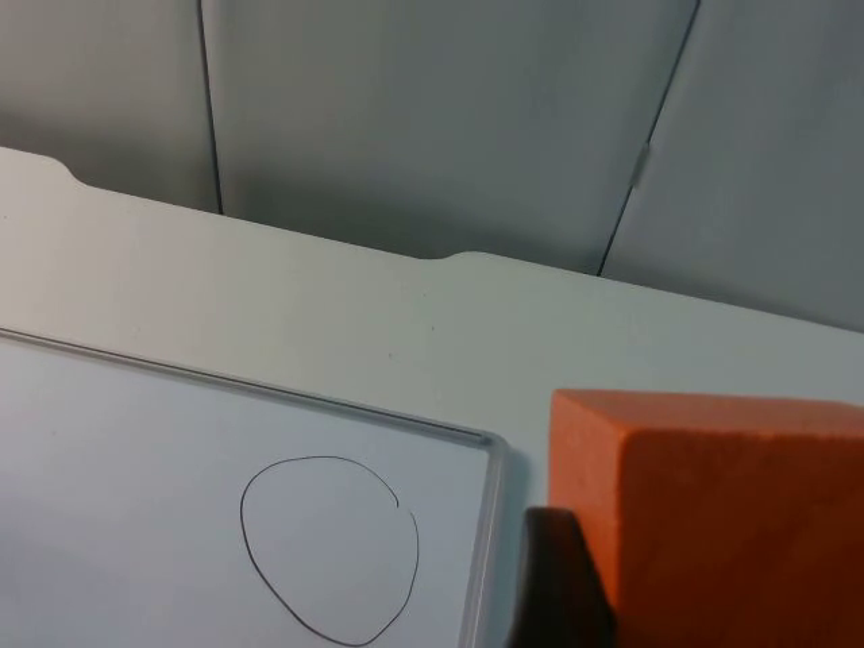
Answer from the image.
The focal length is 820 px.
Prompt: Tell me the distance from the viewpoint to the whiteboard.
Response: 56.7 cm.

